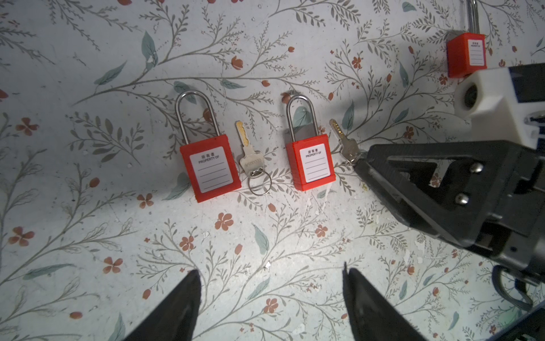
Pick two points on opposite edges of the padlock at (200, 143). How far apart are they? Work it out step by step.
Actual span: about 3.8 cm
Edge pixels: (179, 151), (226, 135)
Span in the image = sqrt((226 - 179)^2 + (151 - 135)^2) = 50 px
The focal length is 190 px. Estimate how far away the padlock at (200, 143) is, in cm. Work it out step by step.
Distance = focal length * actual span / span in the image = 190 * 3.8 / 50 = 14.4 cm
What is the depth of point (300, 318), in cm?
20.6
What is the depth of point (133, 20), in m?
0.157
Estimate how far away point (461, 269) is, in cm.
27.5
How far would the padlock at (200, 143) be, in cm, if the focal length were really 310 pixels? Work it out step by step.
Distance = focal length * actual span / span in the image = 310 * 3.8 / 50 = 23.6 cm
